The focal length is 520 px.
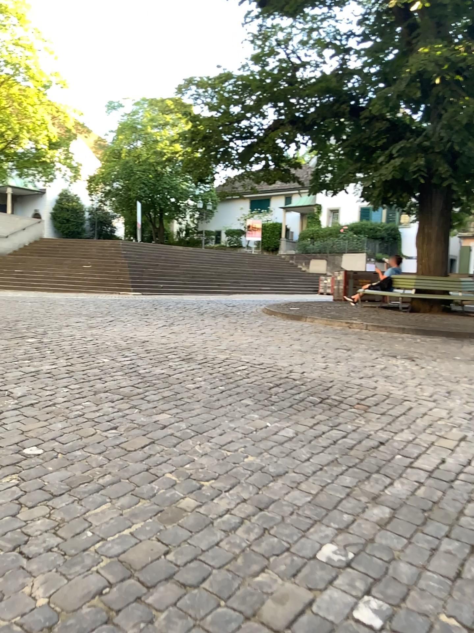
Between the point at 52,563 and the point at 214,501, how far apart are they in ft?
2.71

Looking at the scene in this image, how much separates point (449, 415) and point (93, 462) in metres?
2.73

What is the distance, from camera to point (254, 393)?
4477 mm

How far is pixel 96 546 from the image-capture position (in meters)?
2.18

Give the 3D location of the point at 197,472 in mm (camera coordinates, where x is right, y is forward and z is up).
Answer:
(-215, 2918, -908)

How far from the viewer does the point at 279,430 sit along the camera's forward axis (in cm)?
362

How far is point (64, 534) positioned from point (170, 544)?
1.53 feet

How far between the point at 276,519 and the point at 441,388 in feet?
9.68

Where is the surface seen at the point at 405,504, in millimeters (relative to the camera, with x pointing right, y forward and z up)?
(862, 2666, -993)

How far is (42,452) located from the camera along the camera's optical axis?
3088 millimetres

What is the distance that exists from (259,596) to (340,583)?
34 cm

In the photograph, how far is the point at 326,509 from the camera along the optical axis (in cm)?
258

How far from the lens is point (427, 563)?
2.19m

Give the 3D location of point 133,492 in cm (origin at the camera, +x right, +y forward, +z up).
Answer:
(-52, 266, -93)

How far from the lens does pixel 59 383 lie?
4.53m

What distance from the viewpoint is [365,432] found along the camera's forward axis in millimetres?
3645

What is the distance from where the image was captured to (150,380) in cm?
472
